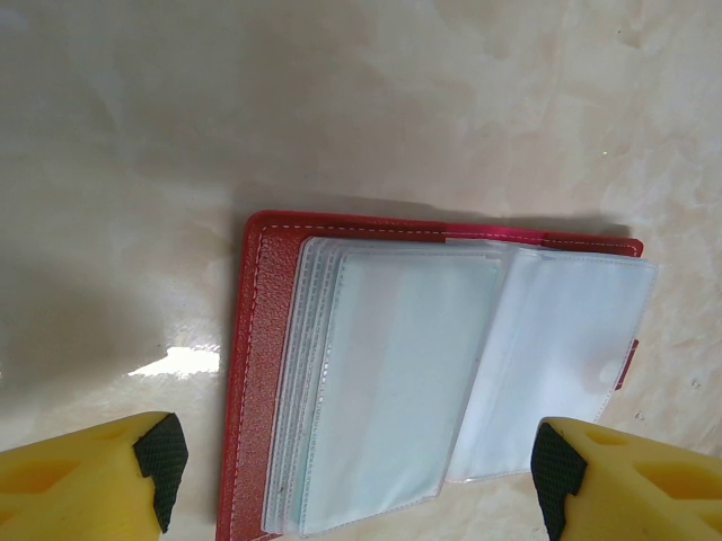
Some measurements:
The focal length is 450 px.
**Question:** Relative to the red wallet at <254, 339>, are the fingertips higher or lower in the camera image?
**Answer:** Lower

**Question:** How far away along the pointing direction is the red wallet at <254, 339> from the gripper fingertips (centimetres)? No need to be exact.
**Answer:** 2

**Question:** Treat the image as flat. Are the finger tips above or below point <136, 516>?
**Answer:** Above

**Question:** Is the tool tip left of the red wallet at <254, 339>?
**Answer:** No

